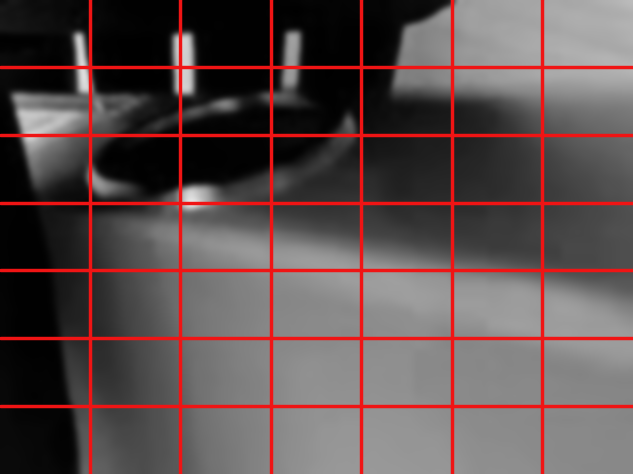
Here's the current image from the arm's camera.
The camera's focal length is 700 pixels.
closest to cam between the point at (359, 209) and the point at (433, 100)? The point at (359, 209).
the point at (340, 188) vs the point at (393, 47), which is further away The point at (393, 47).
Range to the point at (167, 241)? 6.1 centimeters.
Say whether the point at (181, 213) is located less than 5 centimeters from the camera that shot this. Nope.
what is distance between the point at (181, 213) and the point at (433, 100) 5.0 centimeters.
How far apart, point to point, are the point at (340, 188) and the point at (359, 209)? 0.6 centimeters.
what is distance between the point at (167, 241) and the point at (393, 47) 7.4 centimeters.
